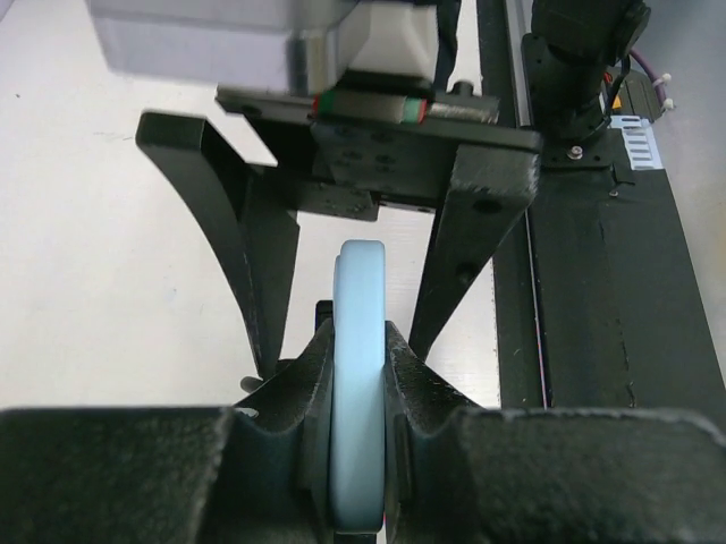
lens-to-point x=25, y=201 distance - 49 cm
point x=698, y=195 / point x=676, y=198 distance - 2 cm
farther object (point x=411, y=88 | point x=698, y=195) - Point x=698, y=195
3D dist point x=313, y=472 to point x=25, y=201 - 58 cm
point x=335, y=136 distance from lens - 13 cm
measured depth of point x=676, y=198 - 41 cm
